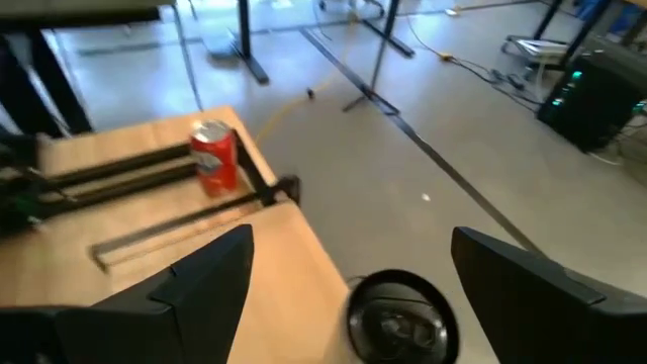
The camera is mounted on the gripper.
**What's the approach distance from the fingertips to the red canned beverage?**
14.9 in forward.

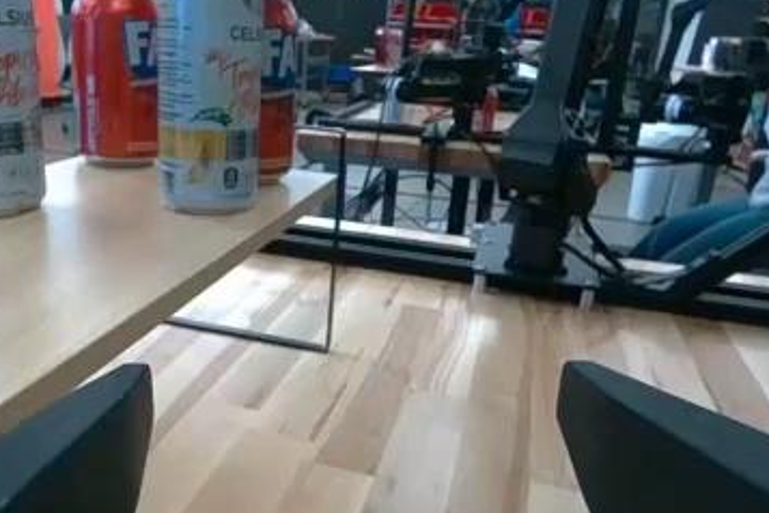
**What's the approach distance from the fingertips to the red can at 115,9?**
15.6 in forward.

